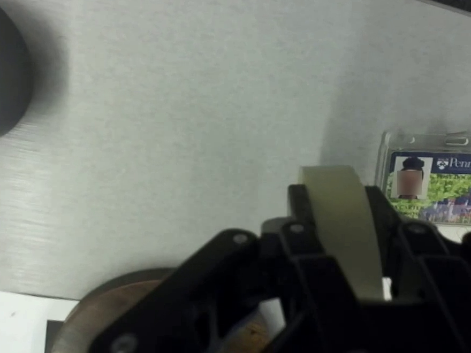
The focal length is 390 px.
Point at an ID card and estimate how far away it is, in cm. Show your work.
Pixel: (449, 187)
Edges: (449, 223), (452, 152)
Span in the image = √((452 - 449)² + (223 - 152)²) = 71 px
Real span ≈ 5.3 cm
Distance = focal length · real span / span in the image = 390 · 5.3 / 71 = 29.1 cm
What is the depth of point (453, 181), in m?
0.276
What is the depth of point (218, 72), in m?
0.248
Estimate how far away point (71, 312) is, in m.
0.283
